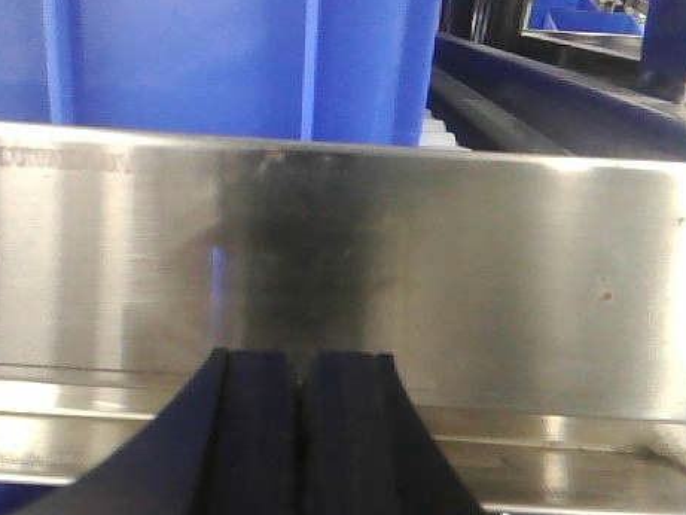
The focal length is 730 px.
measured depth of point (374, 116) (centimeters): 19.3
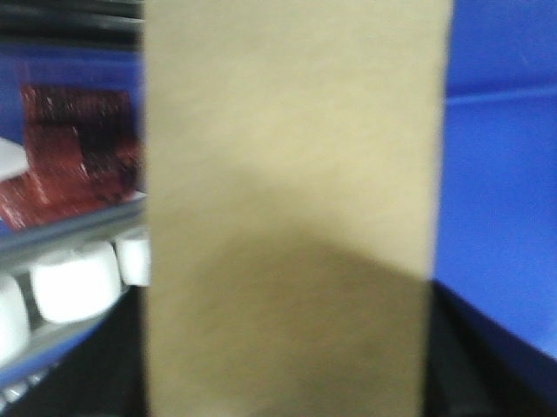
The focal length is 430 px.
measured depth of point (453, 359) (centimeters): 7.6
